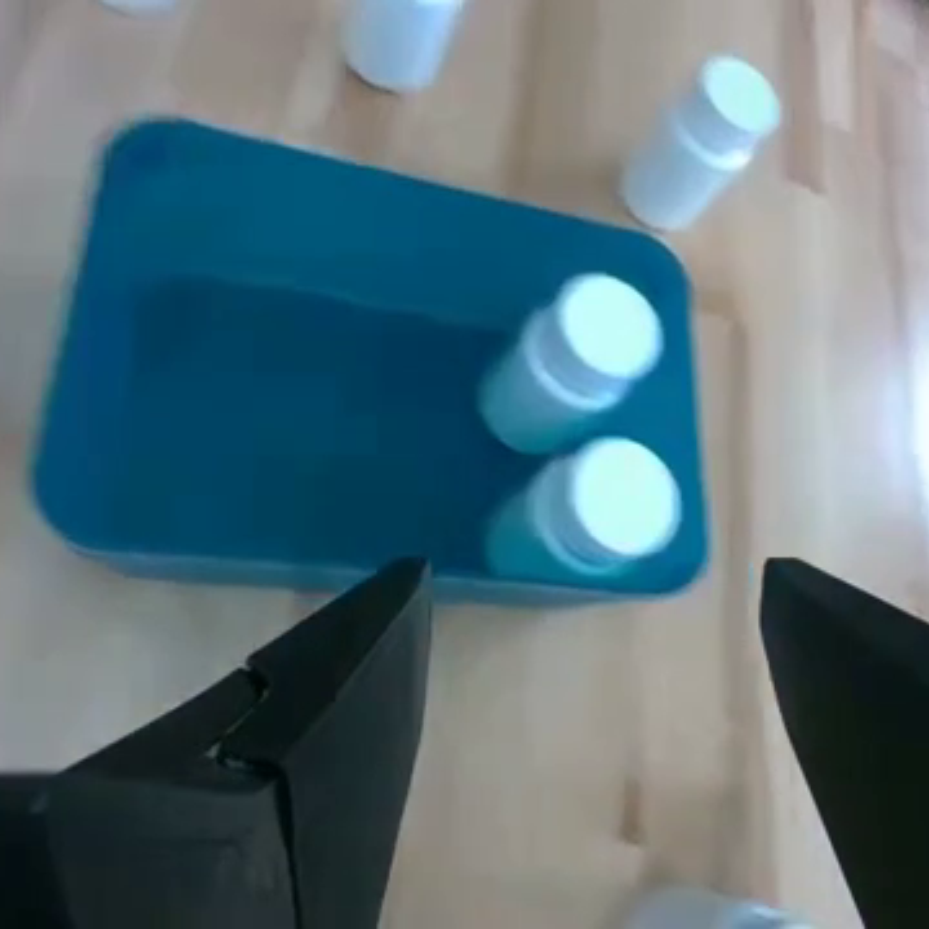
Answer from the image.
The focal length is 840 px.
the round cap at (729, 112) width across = 3.5 centimetres.
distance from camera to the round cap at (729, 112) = 32.8 centimetres.
